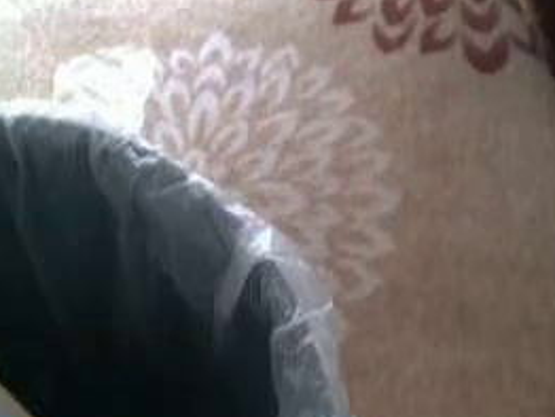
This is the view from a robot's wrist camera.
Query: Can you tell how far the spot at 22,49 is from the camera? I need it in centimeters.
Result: The estimated depth of the spot at 22,49 from the camera is 92.3 cm.
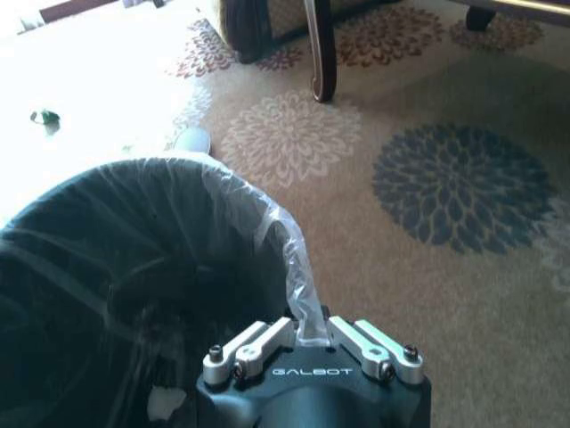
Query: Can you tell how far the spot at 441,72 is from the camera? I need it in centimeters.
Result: The estimated depth of the spot at 441,72 from the camera is 93.9 cm.
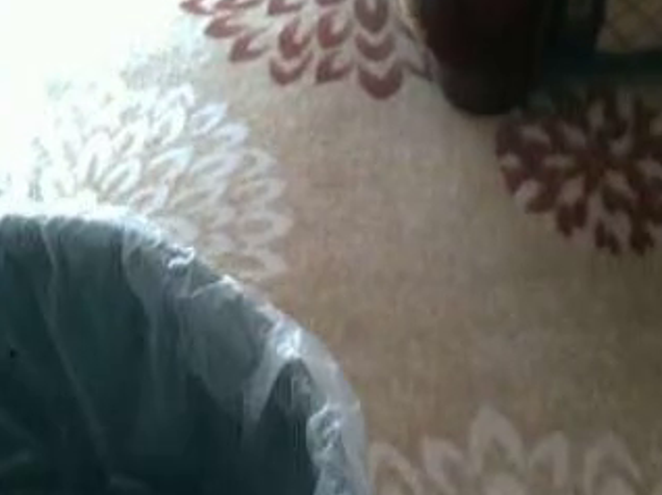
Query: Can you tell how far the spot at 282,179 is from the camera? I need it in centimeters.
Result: The estimated depth of the spot at 282,179 from the camera is 74.0 cm.
